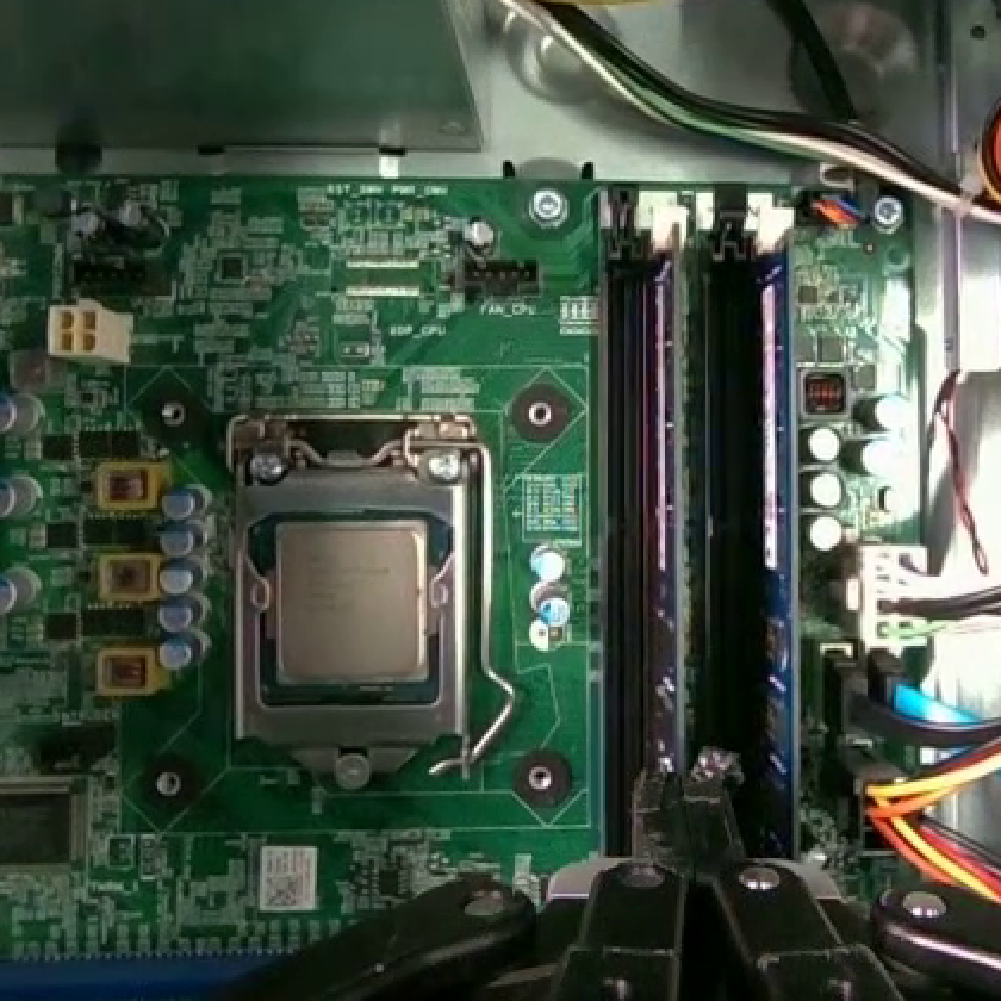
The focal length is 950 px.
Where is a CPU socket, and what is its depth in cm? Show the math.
Location: (353, 608)
Edges: (358, 419), (366, 757)
Size in pixels = sqrt((366 - 358)^2 + (757 - 419)^2) = 338 px
True size ≈ 6.8 cm
Distance from the camera = focal length * true size / size in pixels = 950 * 6.8 / 338 = 19.1 cm
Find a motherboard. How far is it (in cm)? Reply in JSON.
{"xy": [222, 337], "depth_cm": 19.4}
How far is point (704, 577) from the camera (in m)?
0.195
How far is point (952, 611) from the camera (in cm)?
16.5
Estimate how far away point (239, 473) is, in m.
0.190
